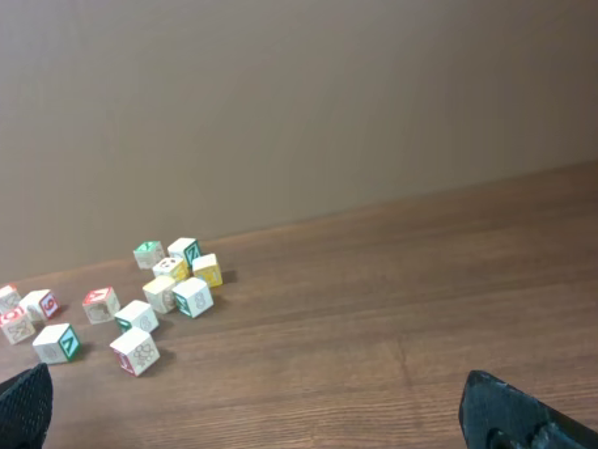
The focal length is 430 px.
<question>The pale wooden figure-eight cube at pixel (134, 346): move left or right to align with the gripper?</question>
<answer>Right</answer>
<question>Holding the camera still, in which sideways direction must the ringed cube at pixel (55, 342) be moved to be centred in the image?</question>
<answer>Right</answer>
